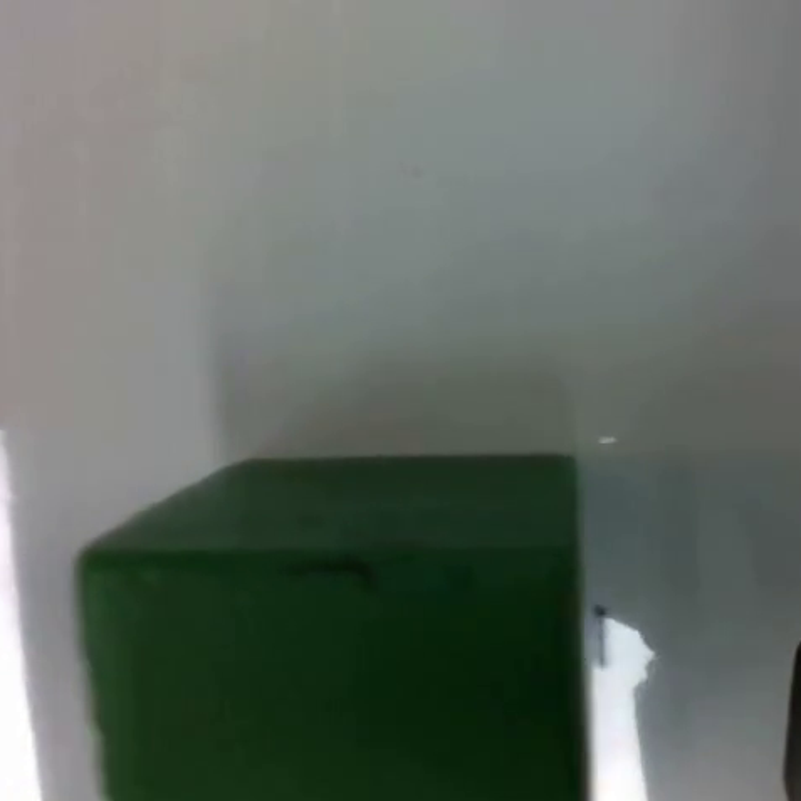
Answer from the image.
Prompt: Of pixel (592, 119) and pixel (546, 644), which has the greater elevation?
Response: pixel (546, 644)

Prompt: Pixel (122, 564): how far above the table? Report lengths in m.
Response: about 0.049 m

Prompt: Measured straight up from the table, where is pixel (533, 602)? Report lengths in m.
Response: about 0.049 m

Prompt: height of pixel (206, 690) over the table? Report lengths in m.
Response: about 0.050 m

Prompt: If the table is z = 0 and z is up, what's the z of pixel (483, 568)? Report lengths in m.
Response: about 0.048 m

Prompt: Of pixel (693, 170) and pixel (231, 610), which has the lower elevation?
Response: pixel (693, 170)

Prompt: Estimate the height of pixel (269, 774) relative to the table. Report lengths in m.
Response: about 0.049 m

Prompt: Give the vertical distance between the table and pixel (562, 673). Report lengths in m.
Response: about 0.049 m

